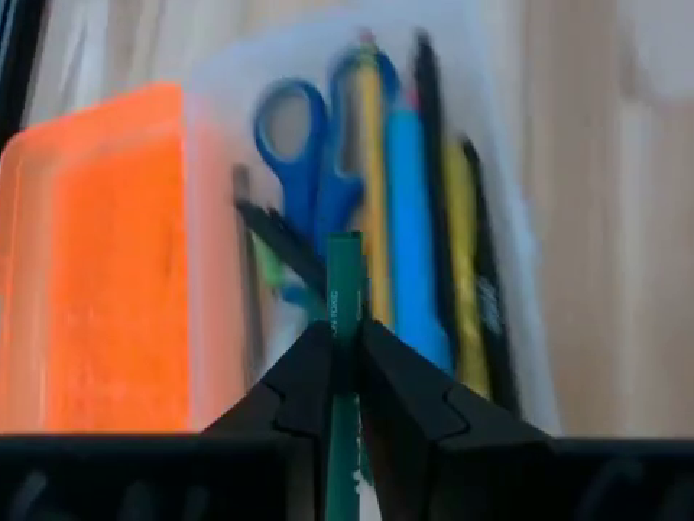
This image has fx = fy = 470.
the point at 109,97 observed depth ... 294 mm
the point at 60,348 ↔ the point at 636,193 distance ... 299 mm
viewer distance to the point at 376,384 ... 83 mm
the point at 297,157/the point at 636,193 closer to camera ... The point at 636,193
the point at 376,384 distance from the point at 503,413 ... 23 mm
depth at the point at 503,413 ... 67 mm
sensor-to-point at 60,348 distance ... 260 mm
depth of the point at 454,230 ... 189 mm
